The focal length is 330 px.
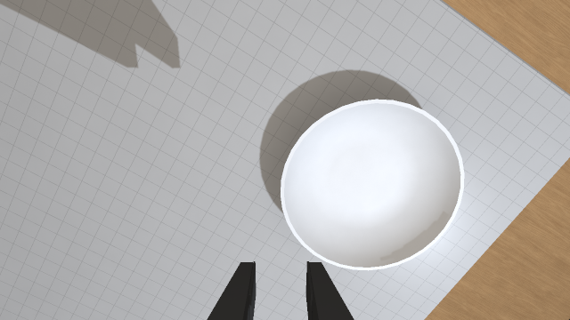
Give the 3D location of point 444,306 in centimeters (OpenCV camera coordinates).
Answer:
(71.5, 65.5, 148.8)

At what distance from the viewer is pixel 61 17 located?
0.27m

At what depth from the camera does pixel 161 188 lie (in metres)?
0.31

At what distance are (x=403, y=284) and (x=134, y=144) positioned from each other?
0.30 metres

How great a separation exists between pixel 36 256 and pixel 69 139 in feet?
0.43

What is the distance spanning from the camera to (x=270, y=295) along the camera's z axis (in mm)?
346

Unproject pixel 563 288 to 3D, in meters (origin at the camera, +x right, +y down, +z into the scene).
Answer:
(1.224, 0.566, 1.463)

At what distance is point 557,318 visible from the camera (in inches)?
59.44

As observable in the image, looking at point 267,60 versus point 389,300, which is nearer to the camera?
point 267,60

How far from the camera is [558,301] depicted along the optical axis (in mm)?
1483

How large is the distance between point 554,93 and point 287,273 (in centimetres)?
29.3

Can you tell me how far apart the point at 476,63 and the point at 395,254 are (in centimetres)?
17.9

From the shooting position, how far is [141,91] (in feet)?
0.94

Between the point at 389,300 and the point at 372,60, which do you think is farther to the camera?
the point at 389,300

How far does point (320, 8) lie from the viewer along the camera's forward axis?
26.7 centimetres

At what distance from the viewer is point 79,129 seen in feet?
0.97

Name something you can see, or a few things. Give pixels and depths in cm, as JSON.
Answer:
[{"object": "bowl", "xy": [372, 184], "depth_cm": 30.7}]
